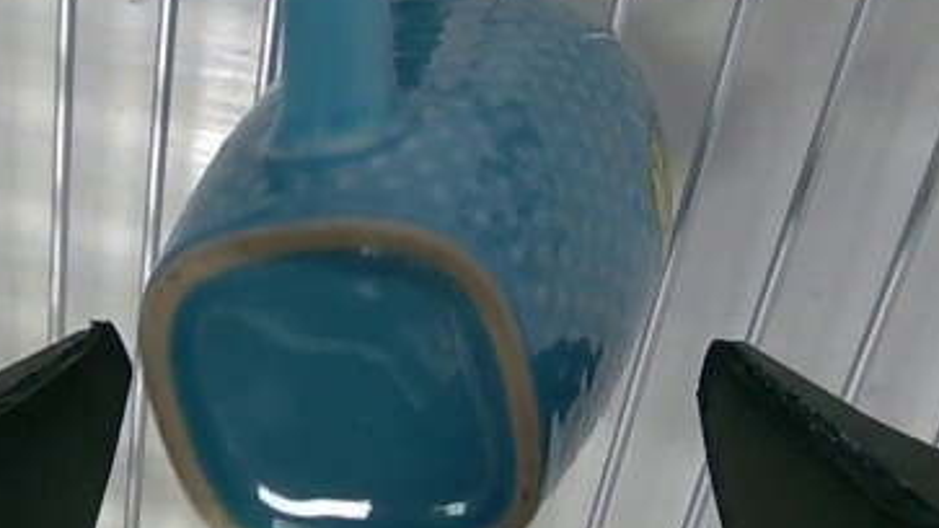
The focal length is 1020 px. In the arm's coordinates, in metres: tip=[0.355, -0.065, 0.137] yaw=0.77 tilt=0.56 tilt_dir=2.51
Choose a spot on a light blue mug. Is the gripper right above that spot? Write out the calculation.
Light blue mug: at (399, 288)
Going straight down, the gripper lands at: (411, 357)
Gap right in the image ~ 0.003 m
Gap up in the image ~ 0.021 m
Image right, in the arm's axes = (cos(yaw), sin(yaw)) = (cos(0.77), sin(0.77)) = (0.718, 0.696)
Image up, in the arm's axes = (-sin(yaw), cos(yaw)) = (-0.696, 0.718)
Move = gap right * image right + gap up * image up = 0.003 * (0.718, 0.696) + 0.021 * (-0.696, 0.718) = (-0.012, 0.017) m
New position = tip + move = (0.355, -0.065) + (-0.012, 0.017) = (0.343, -0.048) m
Distance to move = sqrt((-0.012)**2 + 0.017**2) = 0.021 m
Lined up (within 0.02 m)? 0.021 >= 0.02, so no
